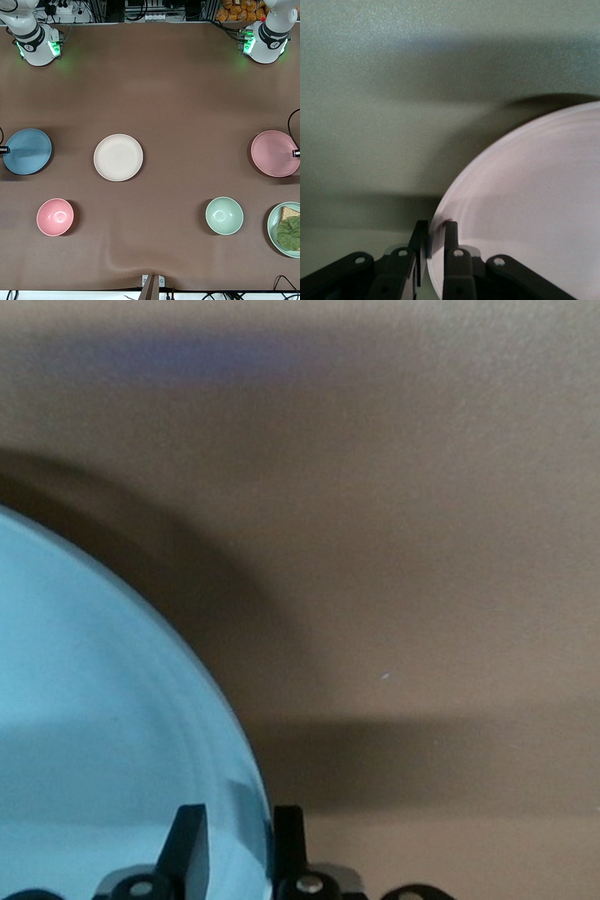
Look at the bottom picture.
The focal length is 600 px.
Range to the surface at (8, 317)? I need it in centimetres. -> Close to 12.8 centimetres.
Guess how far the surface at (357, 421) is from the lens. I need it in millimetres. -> It's roughly 135 millimetres from the lens.
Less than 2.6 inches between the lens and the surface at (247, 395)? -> no
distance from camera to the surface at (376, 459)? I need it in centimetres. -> Maybe 13.8 centimetres.
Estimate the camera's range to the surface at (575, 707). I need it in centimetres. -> It's about 16.1 centimetres away.
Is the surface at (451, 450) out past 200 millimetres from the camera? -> no
